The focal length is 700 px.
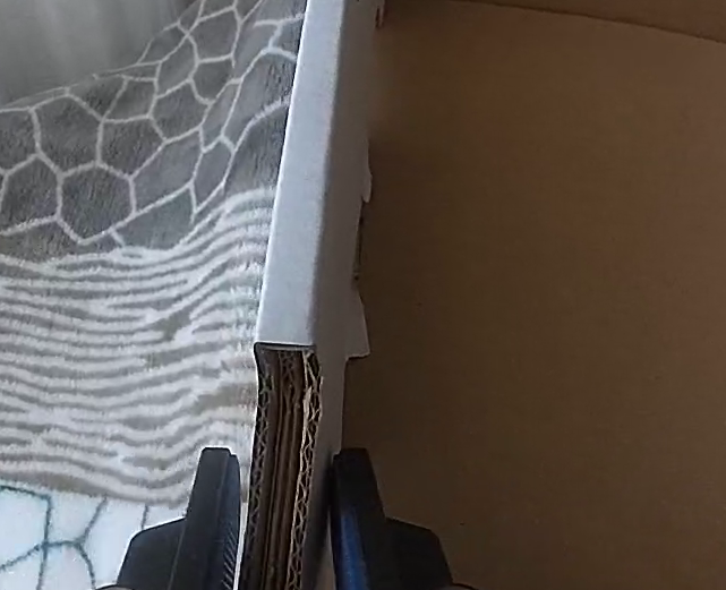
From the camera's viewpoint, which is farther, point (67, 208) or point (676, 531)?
point (67, 208)

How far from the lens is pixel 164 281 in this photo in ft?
0.750

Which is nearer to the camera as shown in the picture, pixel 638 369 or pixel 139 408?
pixel 638 369

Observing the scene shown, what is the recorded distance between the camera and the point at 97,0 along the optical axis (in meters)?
0.312

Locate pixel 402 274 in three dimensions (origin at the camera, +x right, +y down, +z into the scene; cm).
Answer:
(1.0, -0.5, 17.7)

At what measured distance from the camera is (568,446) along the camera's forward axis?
158mm

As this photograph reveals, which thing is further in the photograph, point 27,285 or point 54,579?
point 27,285

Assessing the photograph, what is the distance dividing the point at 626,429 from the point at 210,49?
233 millimetres

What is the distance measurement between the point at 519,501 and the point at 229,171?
0.133 metres

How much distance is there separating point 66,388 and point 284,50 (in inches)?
5.36

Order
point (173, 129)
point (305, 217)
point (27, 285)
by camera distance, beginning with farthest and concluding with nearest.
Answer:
point (173, 129), point (27, 285), point (305, 217)

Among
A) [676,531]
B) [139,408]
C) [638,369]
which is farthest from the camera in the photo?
[139,408]

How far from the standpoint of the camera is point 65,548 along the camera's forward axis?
0.636ft

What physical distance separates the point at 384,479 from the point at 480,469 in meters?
0.022

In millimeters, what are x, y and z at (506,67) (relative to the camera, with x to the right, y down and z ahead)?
(48, -74, 217)

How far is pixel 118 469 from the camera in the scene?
20.5 cm

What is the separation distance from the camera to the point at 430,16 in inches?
8.94

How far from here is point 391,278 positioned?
0.579ft

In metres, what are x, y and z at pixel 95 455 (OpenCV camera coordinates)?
(-0.085, 0.052, 0.208)

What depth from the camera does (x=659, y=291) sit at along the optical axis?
18.1cm

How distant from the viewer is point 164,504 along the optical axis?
19.9 cm

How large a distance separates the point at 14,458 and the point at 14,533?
0.087 feet
